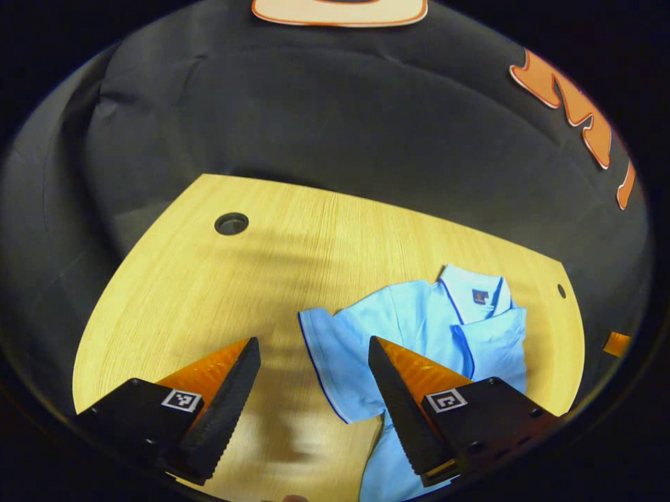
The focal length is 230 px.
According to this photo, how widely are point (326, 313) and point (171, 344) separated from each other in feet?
0.659

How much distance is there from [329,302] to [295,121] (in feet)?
1.063

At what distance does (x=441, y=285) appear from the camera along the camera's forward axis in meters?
0.320

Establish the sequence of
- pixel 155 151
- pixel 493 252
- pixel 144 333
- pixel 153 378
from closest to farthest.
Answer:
1. pixel 153 378
2. pixel 144 333
3. pixel 155 151
4. pixel 493 252

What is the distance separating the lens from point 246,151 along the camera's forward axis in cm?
35.8

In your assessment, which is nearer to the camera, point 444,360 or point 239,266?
point 444,360

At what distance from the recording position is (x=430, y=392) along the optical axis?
75 mm

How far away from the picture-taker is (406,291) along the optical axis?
12.13 inches

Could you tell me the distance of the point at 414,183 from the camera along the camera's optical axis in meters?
0.383

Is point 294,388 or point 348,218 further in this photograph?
point 348,218

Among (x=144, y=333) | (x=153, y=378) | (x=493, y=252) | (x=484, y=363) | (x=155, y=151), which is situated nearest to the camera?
(x=153, y=378)

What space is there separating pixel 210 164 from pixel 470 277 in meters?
0.561

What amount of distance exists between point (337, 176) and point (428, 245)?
8.92 inches

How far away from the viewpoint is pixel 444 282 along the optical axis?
1.061 feet

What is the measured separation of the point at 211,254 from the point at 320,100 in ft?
1.045

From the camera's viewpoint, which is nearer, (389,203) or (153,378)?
(153,378)

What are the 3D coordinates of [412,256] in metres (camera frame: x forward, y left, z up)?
(0.375, -0.135, -0.010)

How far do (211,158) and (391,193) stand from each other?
37.4 cm

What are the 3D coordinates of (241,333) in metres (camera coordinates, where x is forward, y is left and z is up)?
(0.227, 0.107, -0.109)

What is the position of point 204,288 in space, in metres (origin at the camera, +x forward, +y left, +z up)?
(0.254, 0.170, -0.055)

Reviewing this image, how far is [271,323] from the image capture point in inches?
9.67

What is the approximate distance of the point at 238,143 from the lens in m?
0.343

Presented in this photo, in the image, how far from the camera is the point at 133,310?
0.644 feet
